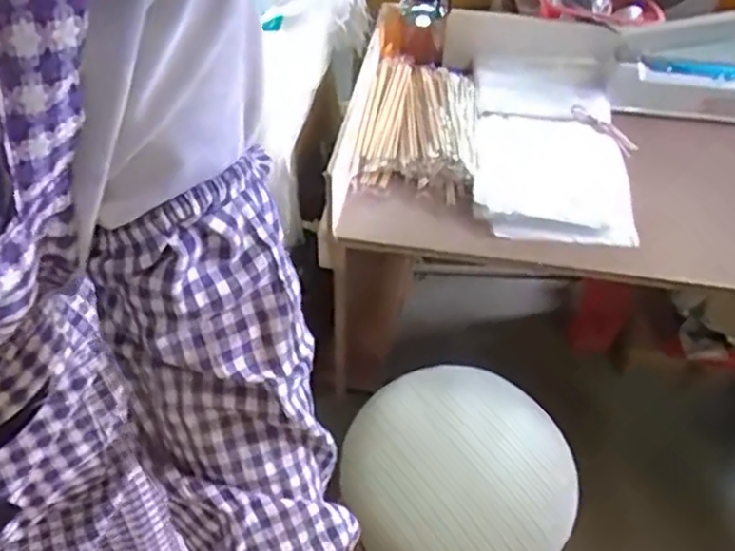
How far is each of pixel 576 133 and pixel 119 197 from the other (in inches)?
36.42

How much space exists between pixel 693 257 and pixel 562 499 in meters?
0.565

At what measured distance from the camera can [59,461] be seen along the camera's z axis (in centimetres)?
49.0

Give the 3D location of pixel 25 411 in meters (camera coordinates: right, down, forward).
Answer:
(-0.205, 0.082, 0.414)

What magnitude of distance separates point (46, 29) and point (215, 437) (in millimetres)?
211

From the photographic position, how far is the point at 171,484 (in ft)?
1.155

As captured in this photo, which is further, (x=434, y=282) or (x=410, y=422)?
(x=434, y=282)

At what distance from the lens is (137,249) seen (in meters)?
0.297

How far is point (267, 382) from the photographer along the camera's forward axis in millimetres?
339

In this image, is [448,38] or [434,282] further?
[434,282]

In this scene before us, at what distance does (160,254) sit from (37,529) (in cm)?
35.0

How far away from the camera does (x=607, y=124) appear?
1.078 m

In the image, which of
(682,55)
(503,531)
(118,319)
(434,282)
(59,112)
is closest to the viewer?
(59,112)

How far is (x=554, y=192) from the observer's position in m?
1.036

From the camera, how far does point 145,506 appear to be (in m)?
0.581

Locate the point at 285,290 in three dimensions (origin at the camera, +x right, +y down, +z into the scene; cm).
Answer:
(-4.0, 0.7, 33.8)

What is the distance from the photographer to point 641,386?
4.686ft

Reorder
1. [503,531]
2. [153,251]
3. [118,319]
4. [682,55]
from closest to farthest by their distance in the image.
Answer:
[153,251] < [118,319] < [503,531] < [682,55]

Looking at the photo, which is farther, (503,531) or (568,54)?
(568,54)

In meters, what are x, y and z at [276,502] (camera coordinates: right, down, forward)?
(-0.047, 0.118, 0.358)

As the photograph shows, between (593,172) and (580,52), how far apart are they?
0.265 m

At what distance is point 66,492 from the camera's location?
51.9 centimetres

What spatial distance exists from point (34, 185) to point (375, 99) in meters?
0.924
